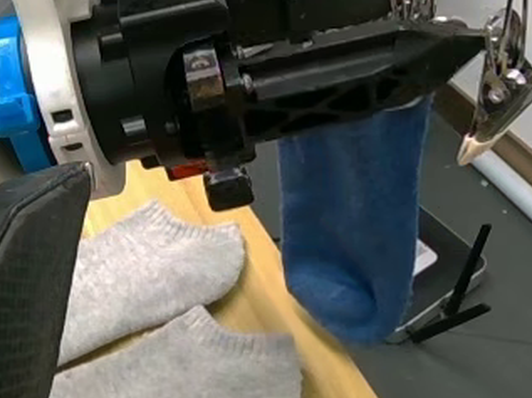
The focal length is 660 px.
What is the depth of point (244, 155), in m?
0.181
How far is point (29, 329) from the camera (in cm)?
7.7
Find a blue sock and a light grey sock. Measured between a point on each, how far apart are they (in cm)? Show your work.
Blue sock: pixel (349, 177), depth ≈ 21.9 cm
Light grey sock: pixel (155, 266), depth ≈ 37.0 cm
Gap across the image ≈ 11.2 cm
Depth gap = 37.0 - 21.9 = 15.1 cm
Straight-line distance = sqrt(gap across the image^2 + depth gap^2) = sqrt(11.2^2 + 15.1^2) = 18.8 cm
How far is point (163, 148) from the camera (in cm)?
18.1
